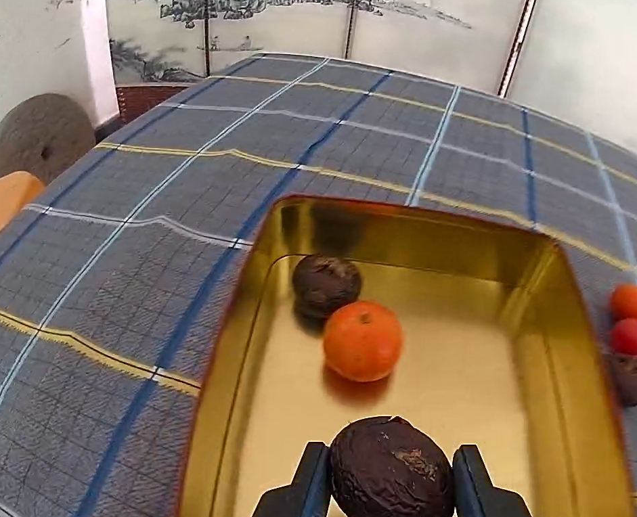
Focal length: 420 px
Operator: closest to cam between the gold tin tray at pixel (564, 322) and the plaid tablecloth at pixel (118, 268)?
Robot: gold tin tray
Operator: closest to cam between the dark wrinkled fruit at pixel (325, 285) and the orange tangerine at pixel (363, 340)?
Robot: orange tangerine
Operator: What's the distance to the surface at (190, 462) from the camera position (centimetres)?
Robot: 13.1
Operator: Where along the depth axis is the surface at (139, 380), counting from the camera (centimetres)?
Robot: 20.5
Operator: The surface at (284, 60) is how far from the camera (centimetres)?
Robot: 61.8
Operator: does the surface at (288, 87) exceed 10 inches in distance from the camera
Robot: yep
